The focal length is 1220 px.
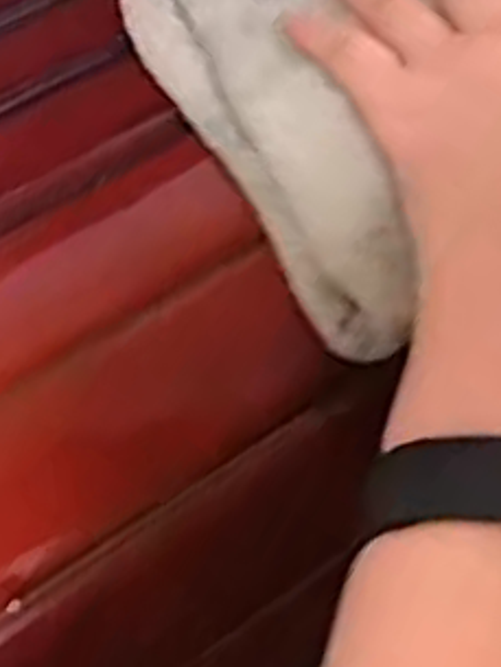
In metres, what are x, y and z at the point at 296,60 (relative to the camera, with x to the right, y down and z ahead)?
(0.015, -0.087, 0.383)

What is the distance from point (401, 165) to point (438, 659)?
157 millimetres

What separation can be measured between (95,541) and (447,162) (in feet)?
0.478

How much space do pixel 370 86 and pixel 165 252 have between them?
8.0 centimetres

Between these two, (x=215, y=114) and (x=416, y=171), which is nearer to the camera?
(x=416, y=171)

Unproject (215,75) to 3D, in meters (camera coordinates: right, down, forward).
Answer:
(-0.011, -0.083, 0.390)

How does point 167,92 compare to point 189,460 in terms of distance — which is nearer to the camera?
point 189,460

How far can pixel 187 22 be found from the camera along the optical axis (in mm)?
409

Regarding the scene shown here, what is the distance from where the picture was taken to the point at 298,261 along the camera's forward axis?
0.354 meters

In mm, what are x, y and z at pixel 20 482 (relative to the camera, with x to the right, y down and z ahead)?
(-64, 41, 351)

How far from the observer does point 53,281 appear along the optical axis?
0.373m

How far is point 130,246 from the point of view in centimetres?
37.1

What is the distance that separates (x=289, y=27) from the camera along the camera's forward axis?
0.399 metres

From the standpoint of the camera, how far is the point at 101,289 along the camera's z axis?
36.8 cm

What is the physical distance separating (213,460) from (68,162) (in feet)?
0.358

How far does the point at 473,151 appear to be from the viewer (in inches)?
13.48

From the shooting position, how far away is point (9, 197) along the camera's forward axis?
15.39 inches

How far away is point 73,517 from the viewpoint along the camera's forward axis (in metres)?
0.352

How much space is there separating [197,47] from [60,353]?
0.113m

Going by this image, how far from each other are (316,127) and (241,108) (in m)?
0.029
